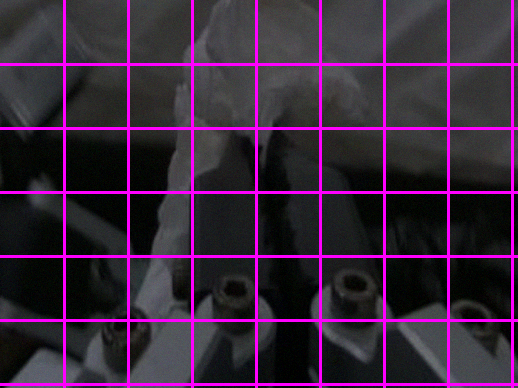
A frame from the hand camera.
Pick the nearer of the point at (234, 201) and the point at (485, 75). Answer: point at (234, 201)
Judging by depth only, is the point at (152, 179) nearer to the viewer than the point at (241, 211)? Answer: No
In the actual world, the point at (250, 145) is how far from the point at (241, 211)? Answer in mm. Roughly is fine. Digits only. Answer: 22
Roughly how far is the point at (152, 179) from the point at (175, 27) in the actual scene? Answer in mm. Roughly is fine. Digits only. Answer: 157
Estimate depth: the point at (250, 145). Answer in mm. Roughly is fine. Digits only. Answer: 132
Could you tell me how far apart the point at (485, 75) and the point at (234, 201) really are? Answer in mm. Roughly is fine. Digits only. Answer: 535
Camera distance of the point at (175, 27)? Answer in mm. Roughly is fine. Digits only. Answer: 615
